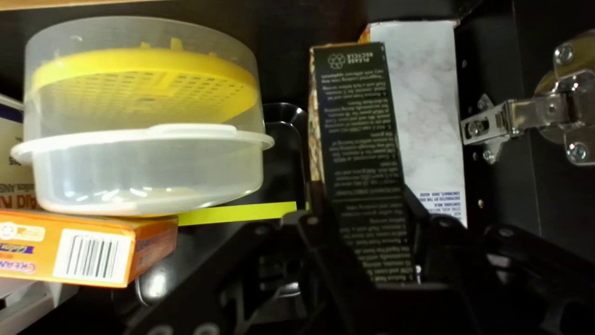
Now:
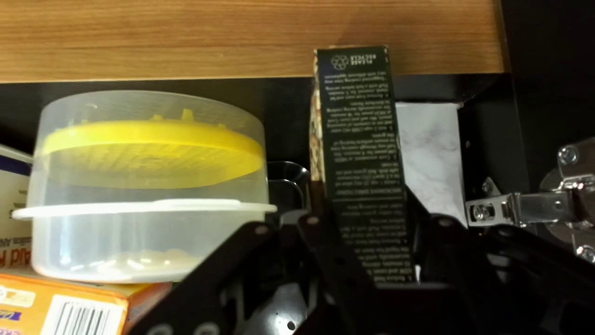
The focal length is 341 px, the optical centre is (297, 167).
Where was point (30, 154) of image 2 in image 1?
[21, 100]
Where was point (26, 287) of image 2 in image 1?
[35, 223]
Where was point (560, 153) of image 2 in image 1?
[556, 53]
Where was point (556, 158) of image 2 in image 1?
[551, 59]
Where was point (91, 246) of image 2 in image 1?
[93, 177]
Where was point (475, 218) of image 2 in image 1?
[470, 135]
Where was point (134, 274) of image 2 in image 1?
[138, 202]
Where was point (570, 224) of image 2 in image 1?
[562, 126]
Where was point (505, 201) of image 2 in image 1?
[499, 111]
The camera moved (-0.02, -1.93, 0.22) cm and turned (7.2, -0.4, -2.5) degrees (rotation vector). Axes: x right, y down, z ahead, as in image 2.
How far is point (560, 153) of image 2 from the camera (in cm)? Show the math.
Match in image 1: (556, 53)
Lens distortion: small
Without the rotation = (556, 53) rotated by (-7.2, 0.4, 2.5) degrees = (555, 109)
Parallax in y = 109 - 153 = -44 px
Pixels from centre = 109 - 167 = -58 px
Depth = (focal length * move down - pixels from centre * move ahead) / parallax = (341 * (-1.93) - (-58) * 0.22) / (-44) = (-658.13 - (-12.76)) / (-44) = -645.37 / (-44) = 14.7 cm
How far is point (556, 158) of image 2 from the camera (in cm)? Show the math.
Match in image 1: (551, 59)
Lens distortion: small
Without the rotation = (551, 59) rotated by (-7.2, 0.4, 2.5) degrees = (551, 115)
Parallax in y = 115 - 158 = -43 px
Pixels from centre = 115 - 167 = -52 px
Depth = (focal length * move down - pixels from centre * move ahead) / parallax = (341 * (-1.93) - (-52) * 0.22) / (-43) = (-658.13 - (-11.44)) / (-43) = -646.69 / (-43) = 15.0 cm
